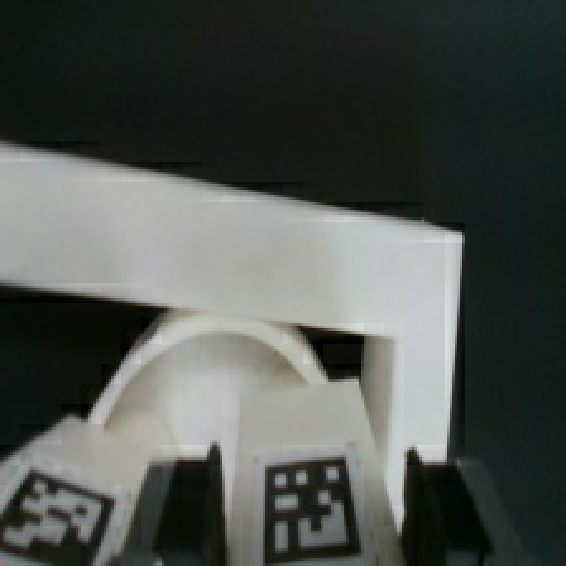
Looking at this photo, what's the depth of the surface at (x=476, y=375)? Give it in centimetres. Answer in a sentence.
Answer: From the lens, the surface at (x=476, y=375) is about 16.6 cm away.
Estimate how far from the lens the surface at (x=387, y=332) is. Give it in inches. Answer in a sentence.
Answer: The estimated depth of the surface at (x=387, y=332) from the camera is 5.1 in.
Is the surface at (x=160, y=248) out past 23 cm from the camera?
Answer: No.
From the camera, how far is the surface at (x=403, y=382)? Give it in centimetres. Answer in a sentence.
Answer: Along the camera's viewing axis, the surface at (x=403, y=382) is 13.1 cm out.
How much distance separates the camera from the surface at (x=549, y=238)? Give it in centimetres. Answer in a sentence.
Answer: The surface at (x=549, y=238) lies at roughly 16.5 cm from the camera.
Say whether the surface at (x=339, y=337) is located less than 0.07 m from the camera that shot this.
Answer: No.
